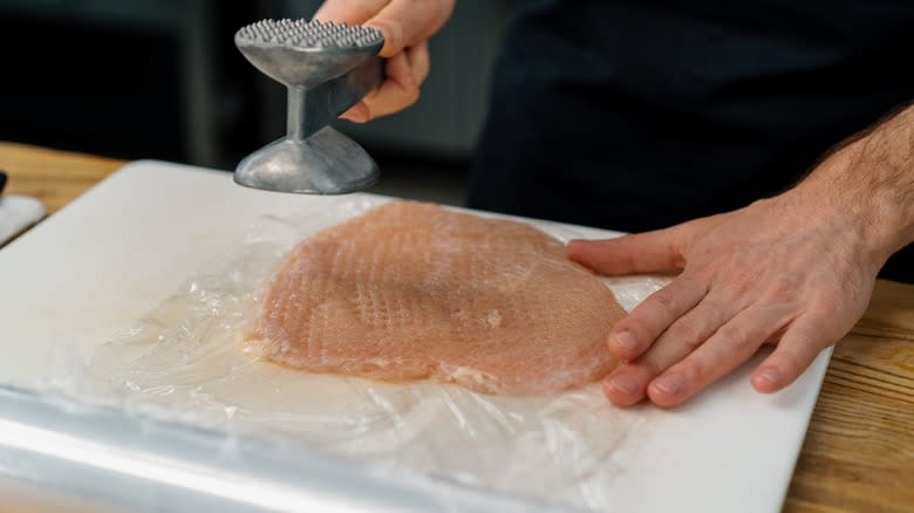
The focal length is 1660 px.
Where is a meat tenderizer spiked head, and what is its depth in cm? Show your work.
Position in the image: (313, 103)
Opposite edges: (309, 193), (315, 20)
Size in pixels = √((315 − 309)² + (193 − 20)²) = 173 px
Physical size ≈ 9.0 cm
Depth = focal length × physical size / size in pixels = 1660 × 9.0 / 173 = 86.4 cm
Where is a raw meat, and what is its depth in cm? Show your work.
Position in the image: (440, 303)
Opposite edges: (271, 289), (619, 317)
Size in pixels = √((619 − 271)² + (317 − 289)²) = 349 px
Physical size ≈ 19.5 cm
Depth = focal length × physical size / size in pixels = 1660 × 19.5 / 349 = 92.8 cm
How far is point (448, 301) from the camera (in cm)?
93.7
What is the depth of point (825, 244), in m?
0.926
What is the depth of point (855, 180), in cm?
96.3
